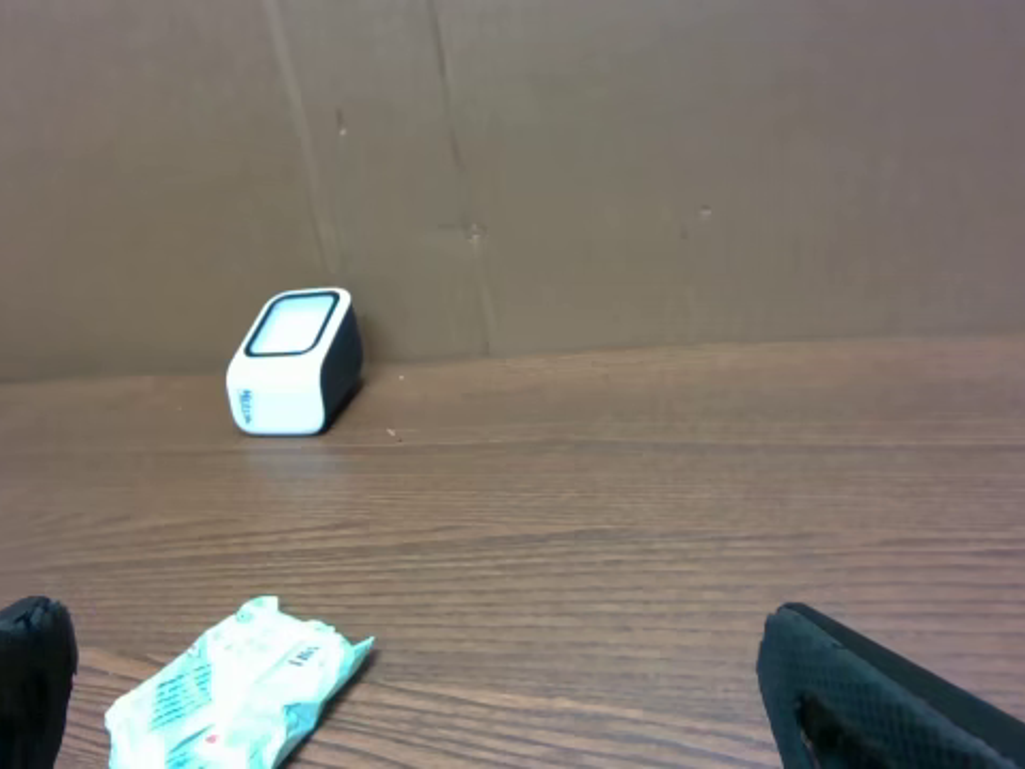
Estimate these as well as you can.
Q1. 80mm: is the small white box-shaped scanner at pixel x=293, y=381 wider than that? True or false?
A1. true

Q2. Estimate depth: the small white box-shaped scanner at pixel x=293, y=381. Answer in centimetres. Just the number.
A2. 56.2

